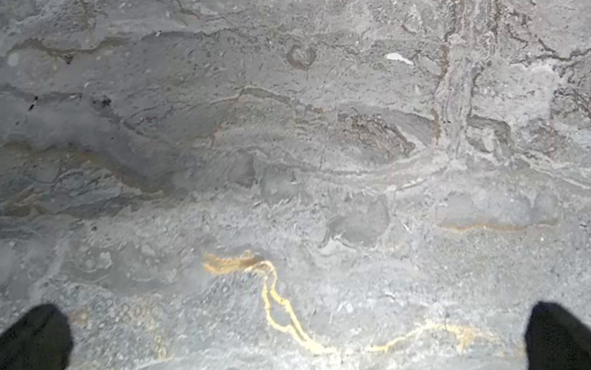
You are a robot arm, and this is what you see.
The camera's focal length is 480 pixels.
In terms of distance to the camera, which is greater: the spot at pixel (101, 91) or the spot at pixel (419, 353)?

spot at pixel (419, 353)

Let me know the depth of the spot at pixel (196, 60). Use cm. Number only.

21.5

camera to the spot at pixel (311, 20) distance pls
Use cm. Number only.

22.6

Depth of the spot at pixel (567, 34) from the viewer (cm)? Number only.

25.9

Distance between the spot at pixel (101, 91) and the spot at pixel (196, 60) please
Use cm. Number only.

4.2

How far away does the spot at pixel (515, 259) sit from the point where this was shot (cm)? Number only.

25.5

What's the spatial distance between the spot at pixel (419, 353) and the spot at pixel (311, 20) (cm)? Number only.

15.3

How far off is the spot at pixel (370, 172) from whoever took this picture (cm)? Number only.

23.7

